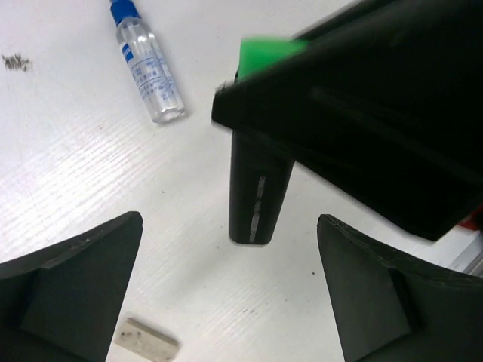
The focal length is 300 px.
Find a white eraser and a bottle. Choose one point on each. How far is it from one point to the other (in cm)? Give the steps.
White eraser: at (138, 338), depth ≈ 26.1 cm
Bottle: at (136, 41), depth ≈ 25.0 cm
Difference in the image plane ≈ 26.1 cm
Depth difference = 26.1 - 25.0 = 1.1 cm
Distance = √(difference in the image plane² + depth difference²) = √(26.1² + 1.1²) = 26.1 cm
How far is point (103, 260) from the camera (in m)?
0.110
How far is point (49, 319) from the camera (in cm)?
7.9
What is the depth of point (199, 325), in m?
0.281
